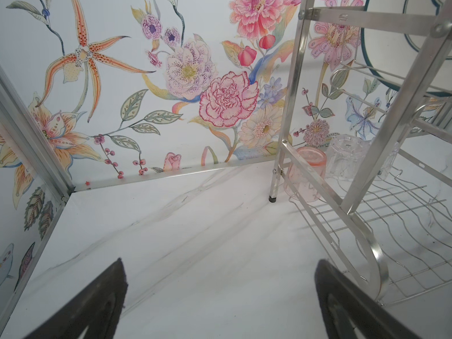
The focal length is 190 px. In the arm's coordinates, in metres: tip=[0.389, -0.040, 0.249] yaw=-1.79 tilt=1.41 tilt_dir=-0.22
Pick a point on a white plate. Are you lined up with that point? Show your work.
White plate: at (391, 60)
Where the gripper would land, going straight down: below the picture
Offset right in the picture ≈ 0.207 m
Offset up in the picture ≈ 0.205 m
Picture right, in the arm's axes = (cos(yaw), sin(yaw)) = (cos(-1.79), sin(-1.79)) = (-0.217, -0.976)
Picture up, in the arm's axes = (-sin(yaw), cos(yaw)) = (0.976, -0.217)
Move = offset right × picture right + offset up × picture up = 0.207 × (-0.217, -0.976) + 0.205 × (0.976, -0.217) = (0.155, -0.247) m
Target = tip + move = (0.389, -0.040) + (0.155, -0.247) = (0.544, -0.287) m
Distance to move = √(0.155² + (-0.247)²) = 0.292 m
Lined up (within 0.02 m)? 0.292 ≥ 0.02, so no
